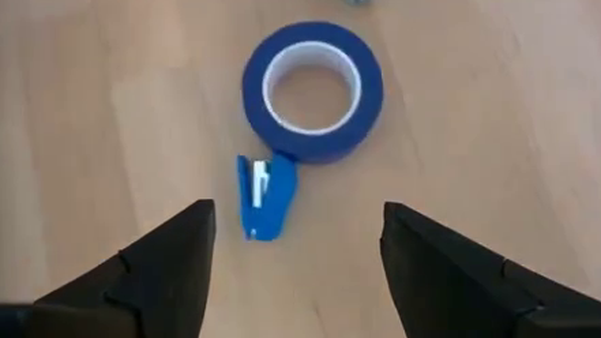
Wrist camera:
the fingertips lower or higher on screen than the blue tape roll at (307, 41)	Lower
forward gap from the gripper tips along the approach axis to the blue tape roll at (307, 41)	10.3 cm
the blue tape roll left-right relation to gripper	Right
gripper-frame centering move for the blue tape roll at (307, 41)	Right: 1.3 cm, up: 3.1 cm
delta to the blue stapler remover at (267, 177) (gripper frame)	Left: 0.5 cm, down: 2.8 cm, forward: 8.7 cm
